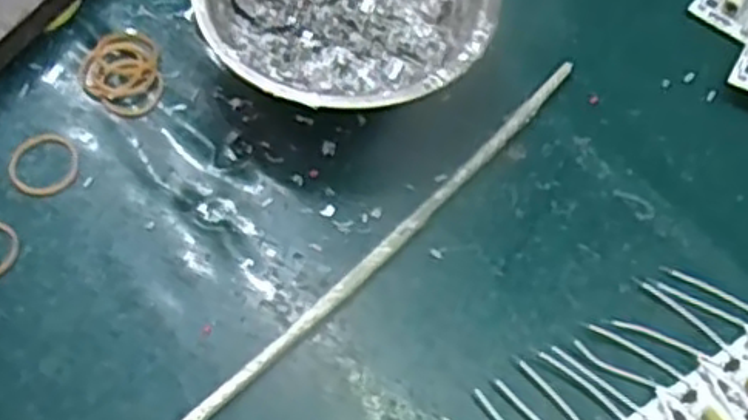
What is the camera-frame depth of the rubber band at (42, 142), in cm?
38.2
